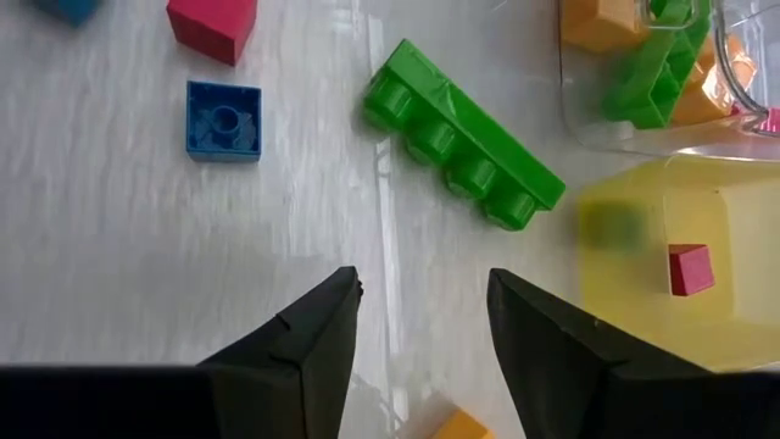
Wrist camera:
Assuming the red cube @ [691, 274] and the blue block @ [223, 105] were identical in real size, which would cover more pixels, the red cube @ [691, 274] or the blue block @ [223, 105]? the blue block
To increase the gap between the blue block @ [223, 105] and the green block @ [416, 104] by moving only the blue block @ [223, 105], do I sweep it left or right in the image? left
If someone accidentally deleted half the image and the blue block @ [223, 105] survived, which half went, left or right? right
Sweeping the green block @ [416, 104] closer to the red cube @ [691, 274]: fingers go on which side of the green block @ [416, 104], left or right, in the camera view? left
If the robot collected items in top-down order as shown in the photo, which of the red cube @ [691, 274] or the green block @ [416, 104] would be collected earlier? the green block
